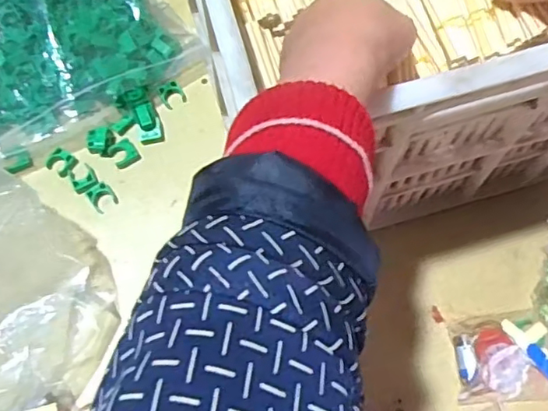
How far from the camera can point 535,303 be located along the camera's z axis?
54.3 centimetres

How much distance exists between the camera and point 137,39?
23.49 inches

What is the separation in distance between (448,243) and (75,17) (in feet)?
1.424

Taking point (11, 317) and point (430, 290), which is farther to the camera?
point (430, 290)

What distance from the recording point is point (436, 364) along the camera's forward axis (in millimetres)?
529

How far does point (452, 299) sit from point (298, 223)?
0.382 m

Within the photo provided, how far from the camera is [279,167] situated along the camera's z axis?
8.61 inches

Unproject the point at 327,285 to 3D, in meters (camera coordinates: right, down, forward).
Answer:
(0.018, 0.027, 0.205)

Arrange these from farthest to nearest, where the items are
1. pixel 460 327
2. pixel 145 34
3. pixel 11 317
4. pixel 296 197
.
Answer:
pixel 145 34 → pixel 460 327 → pixel 11 317 → pixel 296 197

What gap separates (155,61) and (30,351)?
1.020 feet

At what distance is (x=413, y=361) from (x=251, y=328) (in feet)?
1.255

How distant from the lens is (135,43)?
59.9 centimetres

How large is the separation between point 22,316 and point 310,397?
37.8 centimetres

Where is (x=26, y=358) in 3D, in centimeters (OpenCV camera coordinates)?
(-20.9, 12.8, 48.5)

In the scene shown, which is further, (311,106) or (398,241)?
(398,241)

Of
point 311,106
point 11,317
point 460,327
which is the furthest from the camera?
point 460,327

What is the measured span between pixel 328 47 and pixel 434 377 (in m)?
0.350

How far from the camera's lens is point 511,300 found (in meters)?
0.547

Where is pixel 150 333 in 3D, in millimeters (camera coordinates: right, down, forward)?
(-41, 42, 192)

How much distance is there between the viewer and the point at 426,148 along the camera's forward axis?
450mm

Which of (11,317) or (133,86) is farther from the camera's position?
(133,86)

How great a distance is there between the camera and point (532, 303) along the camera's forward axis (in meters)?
0.543

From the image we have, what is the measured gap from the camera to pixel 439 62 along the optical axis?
40.5cm
